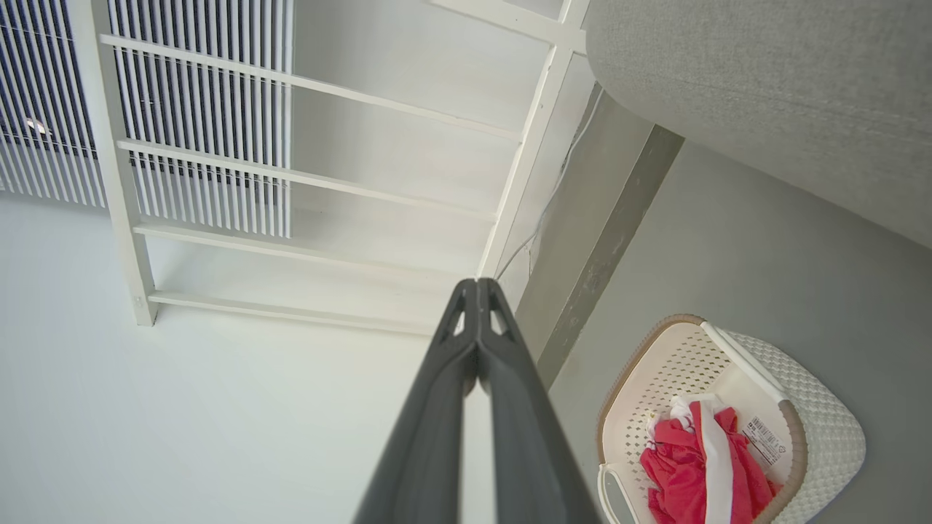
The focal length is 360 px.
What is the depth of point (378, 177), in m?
1.028
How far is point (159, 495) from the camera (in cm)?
82.4
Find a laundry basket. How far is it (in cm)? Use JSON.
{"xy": [694, 359], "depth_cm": 48.3}
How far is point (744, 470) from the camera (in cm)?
40.1
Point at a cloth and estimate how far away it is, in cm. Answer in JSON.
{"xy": [674, 463], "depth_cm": 45.1}
